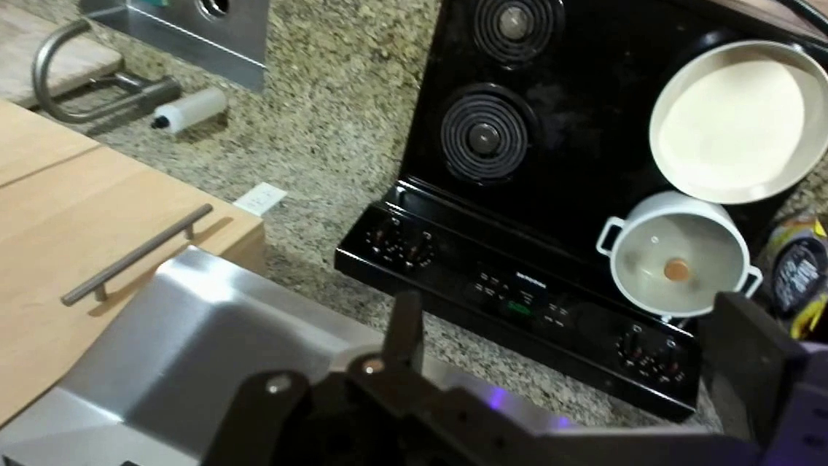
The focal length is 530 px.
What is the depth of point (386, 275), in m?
1.046
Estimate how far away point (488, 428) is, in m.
0.090
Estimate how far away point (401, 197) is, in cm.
122.6
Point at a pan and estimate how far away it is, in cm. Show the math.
Position in the image: (743, 125)
Endpoints: (751, 40), (811, 170)
Size in pixels = √((811 − 751)² + (170 − 40)²) = 143 px
Real size ≈ 25.4 cm
Depth = focal length × real size ÷ size in pixels = 530 × 25.4 ÷ 143 = 94.1 cm
